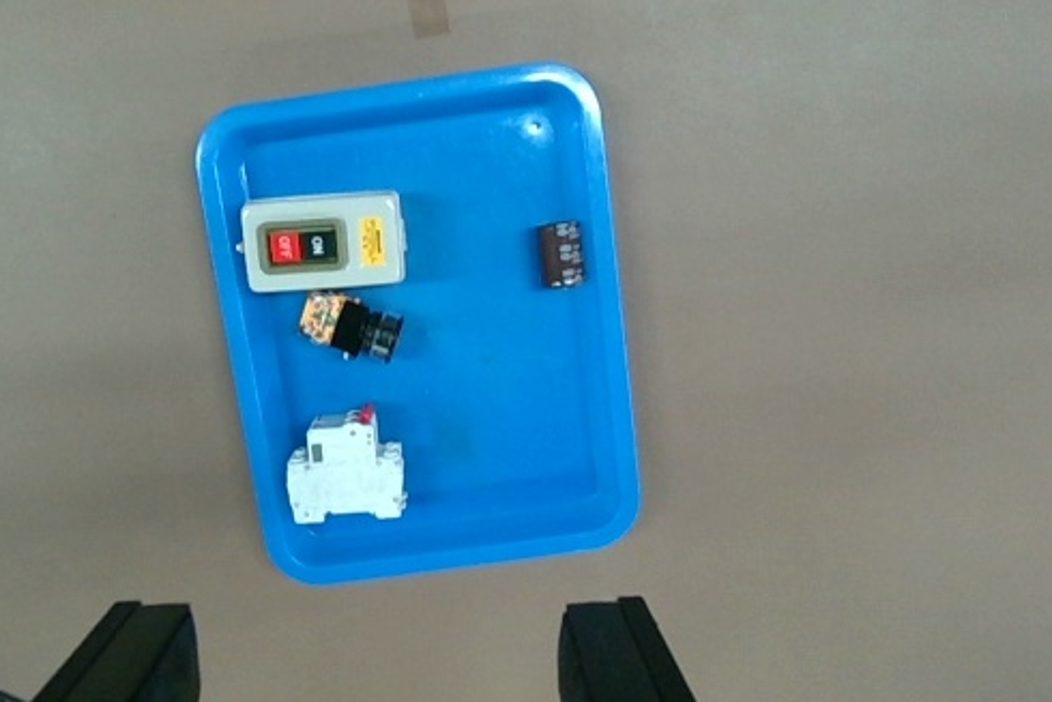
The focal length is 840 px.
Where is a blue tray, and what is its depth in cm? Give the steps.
Location: (503, 391)
Opposite edges: (390, 86), (459, 566)
Apparent size = √((459 - 390)² + (566 - 86)²) = 485 px
Physical size ≈ 33.0 cm
Depth = focal length × physical size / apparent size = 840 × 33.0 / 485 = 57.2 cm
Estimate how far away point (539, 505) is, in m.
0.606
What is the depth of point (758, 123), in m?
0.560
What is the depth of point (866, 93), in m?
0.557
